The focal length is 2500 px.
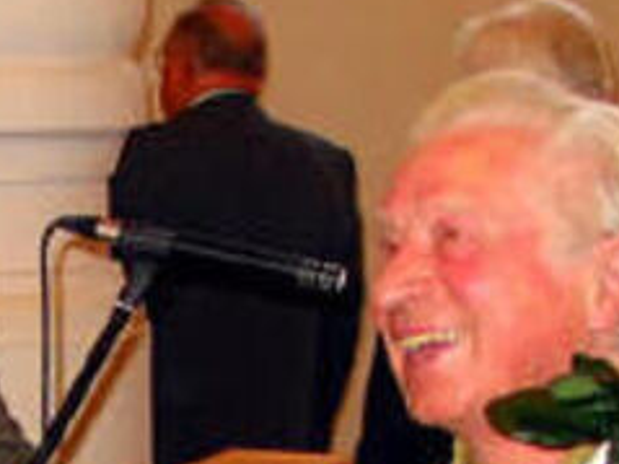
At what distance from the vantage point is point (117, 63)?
4.46 metres

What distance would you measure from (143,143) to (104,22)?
1747mm

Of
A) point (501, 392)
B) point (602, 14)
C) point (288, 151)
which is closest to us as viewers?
point (501, 392)

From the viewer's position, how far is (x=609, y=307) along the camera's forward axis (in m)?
2.67

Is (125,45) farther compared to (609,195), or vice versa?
(125,45)

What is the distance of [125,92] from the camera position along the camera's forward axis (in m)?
4.45

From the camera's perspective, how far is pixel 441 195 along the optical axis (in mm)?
2688

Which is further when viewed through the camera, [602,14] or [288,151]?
[602,14]

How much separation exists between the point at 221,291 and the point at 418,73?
8.34 ft

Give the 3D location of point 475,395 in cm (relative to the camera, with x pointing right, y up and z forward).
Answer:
(17, -17, 262)

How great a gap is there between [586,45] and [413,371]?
5.96 ft

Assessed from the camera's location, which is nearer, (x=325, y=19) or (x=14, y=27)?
(x=14, y=27)

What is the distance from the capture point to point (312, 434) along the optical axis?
20.6 feet

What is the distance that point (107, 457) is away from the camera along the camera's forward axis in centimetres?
451

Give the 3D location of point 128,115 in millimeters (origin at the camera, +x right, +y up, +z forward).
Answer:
(-324, 209, 4463)

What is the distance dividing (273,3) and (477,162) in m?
5.85

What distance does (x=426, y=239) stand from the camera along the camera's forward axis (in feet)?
8.85

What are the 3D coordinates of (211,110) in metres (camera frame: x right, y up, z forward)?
(-0.24, 0.30, 6.20)

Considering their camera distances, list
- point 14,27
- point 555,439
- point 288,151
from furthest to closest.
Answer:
point 288,151, point 14,27, point 555,439

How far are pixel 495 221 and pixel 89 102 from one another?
1.84 meters

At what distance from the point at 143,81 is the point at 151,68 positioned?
391 centimetres

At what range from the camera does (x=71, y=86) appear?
172 inches

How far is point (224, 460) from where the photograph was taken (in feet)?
11.4
